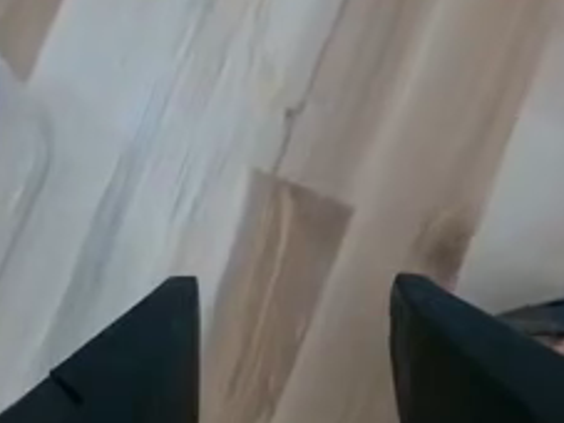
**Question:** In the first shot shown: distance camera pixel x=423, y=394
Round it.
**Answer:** 9 centimetres.

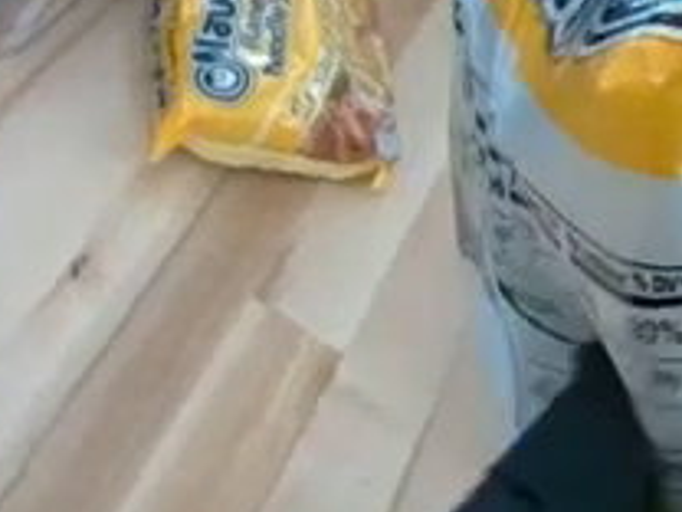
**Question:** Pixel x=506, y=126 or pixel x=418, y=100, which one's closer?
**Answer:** Pixel x=506, y=126.

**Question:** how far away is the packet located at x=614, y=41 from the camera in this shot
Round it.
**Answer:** 8 centimetres.

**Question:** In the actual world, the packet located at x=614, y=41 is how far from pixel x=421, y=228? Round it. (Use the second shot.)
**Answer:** 42 centimetres.

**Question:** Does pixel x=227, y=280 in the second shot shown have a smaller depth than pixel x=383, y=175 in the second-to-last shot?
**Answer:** No.

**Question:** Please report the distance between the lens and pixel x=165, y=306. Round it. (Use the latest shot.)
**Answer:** 43 centimetres.

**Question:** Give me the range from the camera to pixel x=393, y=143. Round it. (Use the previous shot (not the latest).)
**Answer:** 30 centimetres.

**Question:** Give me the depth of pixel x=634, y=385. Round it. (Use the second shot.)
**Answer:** 8 centimetres.

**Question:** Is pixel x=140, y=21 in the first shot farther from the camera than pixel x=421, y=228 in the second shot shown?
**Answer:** No.

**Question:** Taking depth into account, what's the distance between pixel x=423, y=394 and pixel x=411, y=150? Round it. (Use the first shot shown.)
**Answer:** 21 centimetres.

